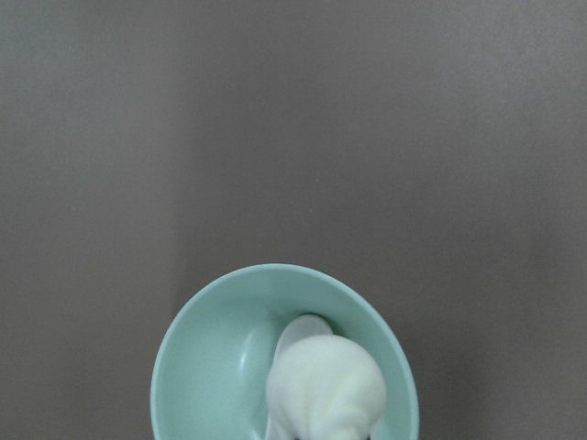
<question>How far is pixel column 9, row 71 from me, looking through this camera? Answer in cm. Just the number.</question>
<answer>36.5</answer>
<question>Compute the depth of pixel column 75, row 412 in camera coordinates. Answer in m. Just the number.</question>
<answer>0.297</answer>
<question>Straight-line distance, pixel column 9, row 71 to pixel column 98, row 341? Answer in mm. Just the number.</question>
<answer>249</answer>
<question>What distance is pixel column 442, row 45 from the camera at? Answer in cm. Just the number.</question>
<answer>27.1</answer>
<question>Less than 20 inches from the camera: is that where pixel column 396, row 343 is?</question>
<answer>Yes.</answer>
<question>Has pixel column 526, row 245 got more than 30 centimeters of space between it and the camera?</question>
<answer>No.</answer>
